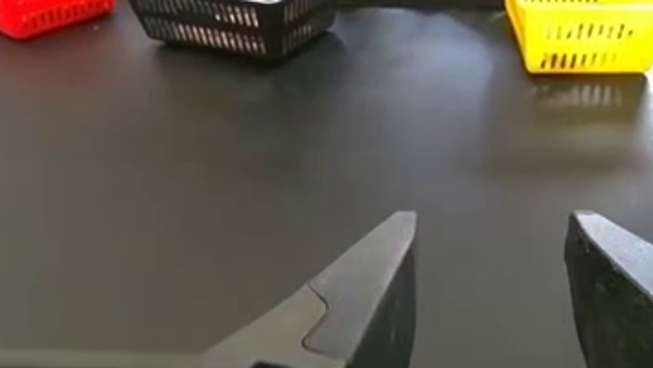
Tell me which of pixel column 151, row 137 and pixel column 330, row 236 sits nearer to the lens. -> pixel column 330, row 236
Please compare pixel column 234, row 328 and pixel column 37, row 4 and say which is nearer to the camera. -> pixel column 234, row 328
Depth reading at pixel column 10, row 155? No need to be exact. Spell it out. -> thirty-nine centimetres
What's the range from the camera to pixel column 473, row 311? No need to be exact. Spell it out. -> twenty-five centimetres
Is the camera more than 70 centimetres away from pixel column 379, row 94? Write 1 for yes and 0 for no. -> 0
What's the 3D distance pixel column 234, row 328 to pixel column 37, row 4? No need to be exact. Spell it out. -> forty-one centimetres
Distance of pixel column 330, row 236 relative to pixel column 10, row 155? No need to be exact. Spell it out. -> twenty-one centimetres
Measure the straight-line distance from pixel column 379, row 94 to pixel column 151, row 137. No need to be exact. Spell it out. -> fifteen centimetres
